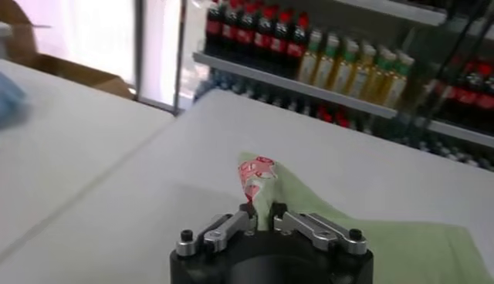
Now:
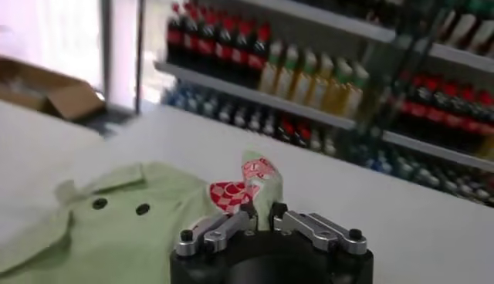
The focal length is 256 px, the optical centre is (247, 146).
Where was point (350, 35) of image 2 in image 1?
[391, 22]
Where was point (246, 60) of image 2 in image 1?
[285, 48]
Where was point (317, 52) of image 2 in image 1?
[357, 39]
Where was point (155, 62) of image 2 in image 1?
[194, 53]
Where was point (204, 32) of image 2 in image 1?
[244, 21]
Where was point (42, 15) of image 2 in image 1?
[79, 13]
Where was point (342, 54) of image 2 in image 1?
[381, 42]
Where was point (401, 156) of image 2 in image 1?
[446, 147]
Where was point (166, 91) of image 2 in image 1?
[202, 84]
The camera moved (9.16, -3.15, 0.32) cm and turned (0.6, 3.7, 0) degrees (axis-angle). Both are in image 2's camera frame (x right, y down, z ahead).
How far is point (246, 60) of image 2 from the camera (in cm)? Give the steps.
Match in image 1: (285, 48)
Lens distortion: small
Without the rotation = (285, 48) rotated by (-0.6, -3.7, 0) degrees = (268, 52)
Shift in x = 268 - 246 = 22 px
Pixels from centre = 268 - 247 = 21 px
Depth = (focal length * move right - pixels from centre * move ahead) / shift = (256 * 9.16 - 21 * 0.32) / 22 = (2344.96 - 6.72) / 22 = 2338.24 / 22 = 106.3 cm
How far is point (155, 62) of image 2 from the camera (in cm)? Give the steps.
Match in image 1: (194, 53)
Lens distortion: small
Without the rotation = (194, 53) rotated by (-0.6, -3.7, 0) degrees = (177, 55)
Shift in x = 177 - 155 = 22 px
Pixels from centre = 177 - 247 = -70 px
Depth = (focal length * move right - pixels from centre * move ahead) / shift = (256 * 9.16 - (-70) * 0.32) / 22 = (2344.96 - (-22.4)) / 22 = 2367.36 / 22 = 107.6 cm
